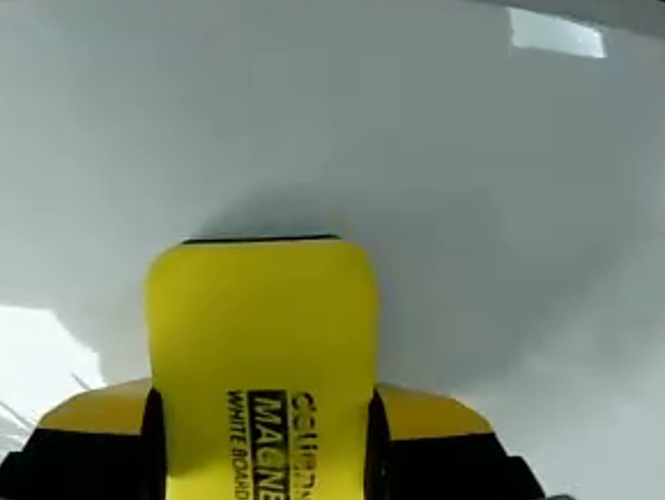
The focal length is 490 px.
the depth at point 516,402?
Around 13.8 centimeters.
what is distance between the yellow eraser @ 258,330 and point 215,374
I get 1.3 centimeters.
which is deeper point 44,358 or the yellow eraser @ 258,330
Looks like point 44,358.
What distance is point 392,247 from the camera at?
Depth: 13.0 centimeters.
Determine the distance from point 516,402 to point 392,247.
Approximately 6.4 centimeters.
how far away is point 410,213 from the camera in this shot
13.0 centimeters.
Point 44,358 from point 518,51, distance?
Approximately 16.8 centimeters.
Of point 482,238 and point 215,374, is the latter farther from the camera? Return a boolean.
False
